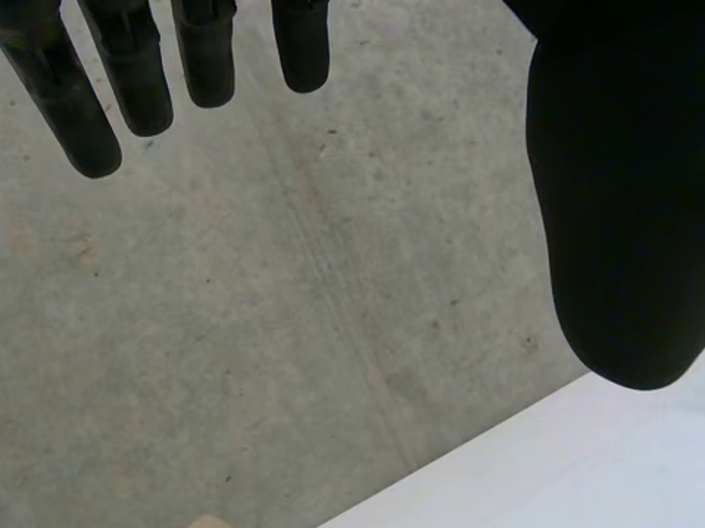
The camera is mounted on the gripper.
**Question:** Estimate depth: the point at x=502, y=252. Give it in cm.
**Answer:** 77.2 cm

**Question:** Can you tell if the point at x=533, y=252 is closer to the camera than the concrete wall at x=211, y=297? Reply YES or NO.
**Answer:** NO

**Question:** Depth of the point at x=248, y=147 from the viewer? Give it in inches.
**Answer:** 26.9 in

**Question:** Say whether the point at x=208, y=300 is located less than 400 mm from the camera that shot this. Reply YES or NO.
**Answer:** NO

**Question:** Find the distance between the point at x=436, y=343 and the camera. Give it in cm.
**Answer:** 73.4 cm

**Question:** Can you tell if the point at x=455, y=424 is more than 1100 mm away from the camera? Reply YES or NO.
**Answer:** NO

